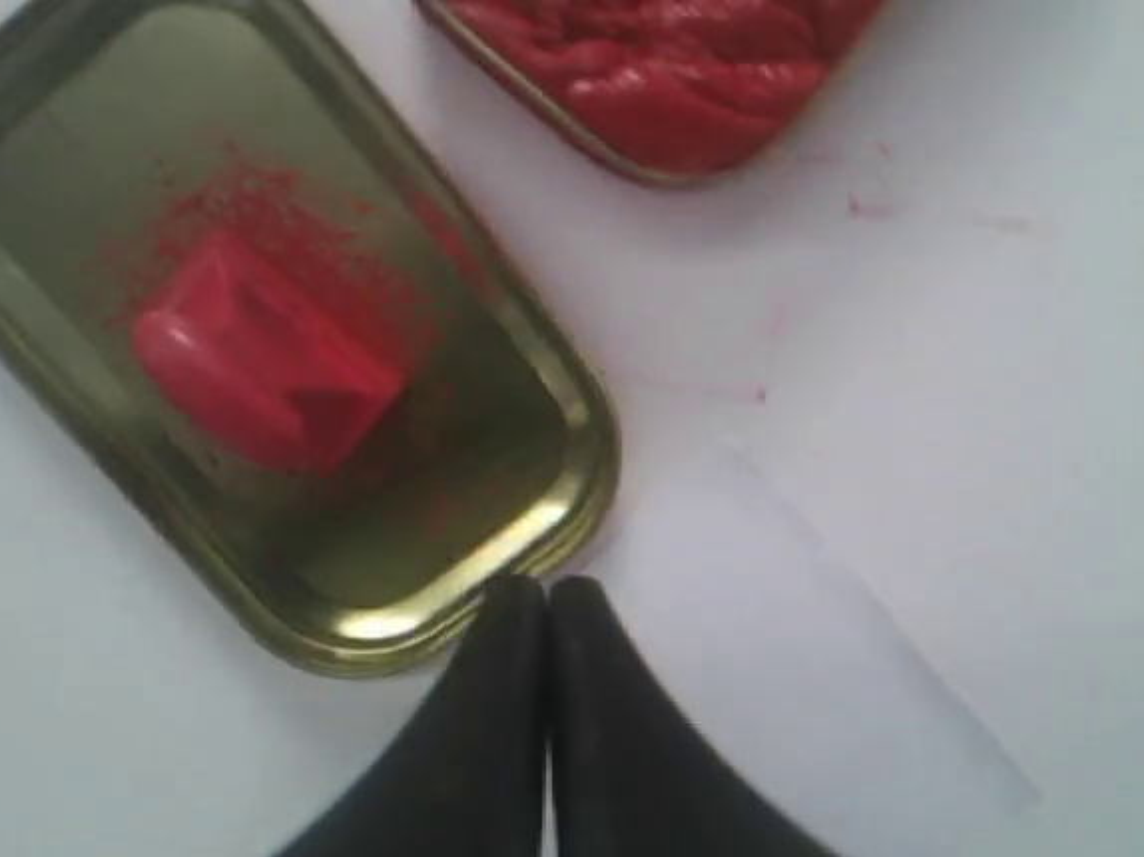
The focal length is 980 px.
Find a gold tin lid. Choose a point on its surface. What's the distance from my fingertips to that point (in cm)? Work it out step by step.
Where the fingertips would meet: pixel (535, 688), depth ≈ 12.0 cm
Gold tin lid: pixel (84, 118), depth ≈ 18.8 cm
Forward = object depth − fingertip depth = 18.8 − 12.0 = 6.8 cm
Right of the fingertips ≈ -8.6 cm
Down from the fingertips ≈ -9.0 cm
Straight-line distance = √(forward² + right² + down²) = √(6.8² + (-8.6)² + (-9.0)²) = 14.2 cm
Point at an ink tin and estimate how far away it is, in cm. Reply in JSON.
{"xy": [684, 70], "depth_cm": 18.1}
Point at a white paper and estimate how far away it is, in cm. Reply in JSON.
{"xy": [802, 658], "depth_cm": 20.6}
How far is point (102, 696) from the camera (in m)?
0.203
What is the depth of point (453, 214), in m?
0.192
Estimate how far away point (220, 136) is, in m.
0.190
